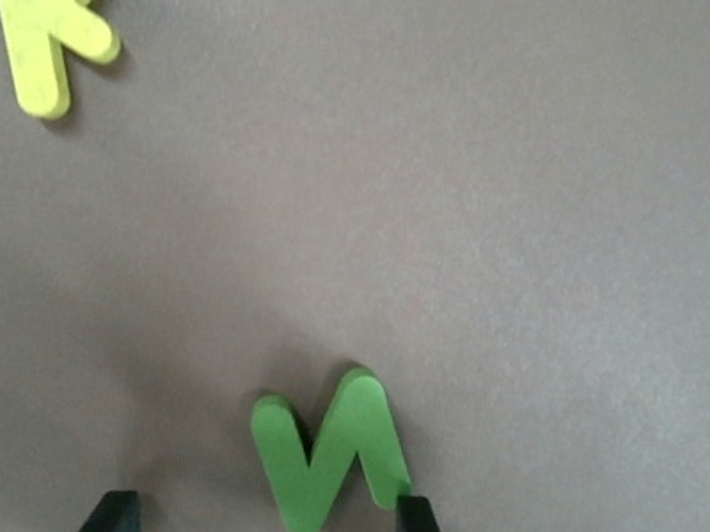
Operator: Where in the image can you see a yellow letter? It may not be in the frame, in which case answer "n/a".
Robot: (50, 20)
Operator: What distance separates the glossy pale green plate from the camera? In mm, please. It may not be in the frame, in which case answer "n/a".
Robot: n/a
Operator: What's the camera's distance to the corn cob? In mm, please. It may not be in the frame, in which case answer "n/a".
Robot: n/a
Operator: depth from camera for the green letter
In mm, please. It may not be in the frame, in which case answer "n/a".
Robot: 147 mm
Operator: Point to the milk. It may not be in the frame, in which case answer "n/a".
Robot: n/a
